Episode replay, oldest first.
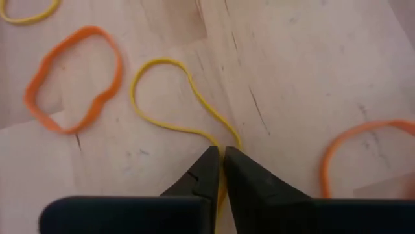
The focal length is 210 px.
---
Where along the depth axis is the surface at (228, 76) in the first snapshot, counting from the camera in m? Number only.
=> 0.116
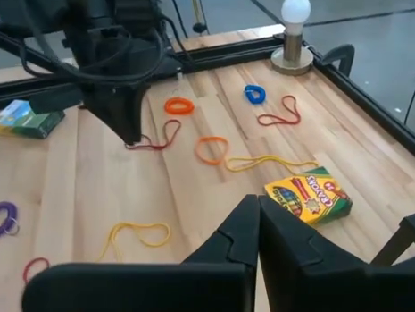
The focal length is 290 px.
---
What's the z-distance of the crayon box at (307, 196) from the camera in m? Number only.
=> 0.372
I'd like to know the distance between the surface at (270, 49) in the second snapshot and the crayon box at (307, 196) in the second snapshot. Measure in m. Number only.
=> 0.443
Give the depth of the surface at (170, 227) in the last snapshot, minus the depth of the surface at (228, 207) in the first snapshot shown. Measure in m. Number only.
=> 0.286
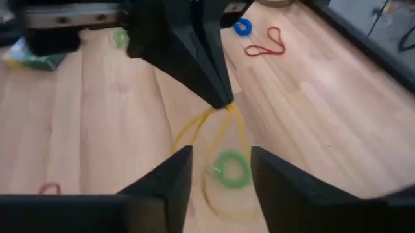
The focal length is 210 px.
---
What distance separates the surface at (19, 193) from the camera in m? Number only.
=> 0.280
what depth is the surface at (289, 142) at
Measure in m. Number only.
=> 0.303
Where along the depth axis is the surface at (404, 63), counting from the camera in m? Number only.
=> 0.356
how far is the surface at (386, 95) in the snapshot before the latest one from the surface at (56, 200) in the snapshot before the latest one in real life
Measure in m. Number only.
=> 2.158
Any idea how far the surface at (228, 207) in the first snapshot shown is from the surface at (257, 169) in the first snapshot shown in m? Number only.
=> 0.036
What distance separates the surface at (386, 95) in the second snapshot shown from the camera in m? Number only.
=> 1.923
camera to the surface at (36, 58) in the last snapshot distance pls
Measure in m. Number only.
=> 0.397
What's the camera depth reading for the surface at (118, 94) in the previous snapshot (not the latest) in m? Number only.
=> 0.343
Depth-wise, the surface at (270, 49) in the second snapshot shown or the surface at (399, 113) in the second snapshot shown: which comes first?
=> surface at (270, 49) in the second snapshot shown
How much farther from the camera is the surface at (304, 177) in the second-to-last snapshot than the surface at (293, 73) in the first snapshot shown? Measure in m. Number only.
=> 0.280
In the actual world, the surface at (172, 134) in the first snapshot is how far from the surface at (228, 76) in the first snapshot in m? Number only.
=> 0.044
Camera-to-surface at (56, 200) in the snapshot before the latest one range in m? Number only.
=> 0.438
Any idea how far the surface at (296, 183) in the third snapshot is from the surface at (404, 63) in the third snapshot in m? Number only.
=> 0.441
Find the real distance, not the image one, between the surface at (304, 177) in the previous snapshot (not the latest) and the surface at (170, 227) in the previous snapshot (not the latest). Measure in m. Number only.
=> 0.196
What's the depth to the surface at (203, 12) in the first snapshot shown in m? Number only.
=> 0.125
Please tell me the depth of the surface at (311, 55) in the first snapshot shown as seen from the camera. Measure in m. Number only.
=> 0.117
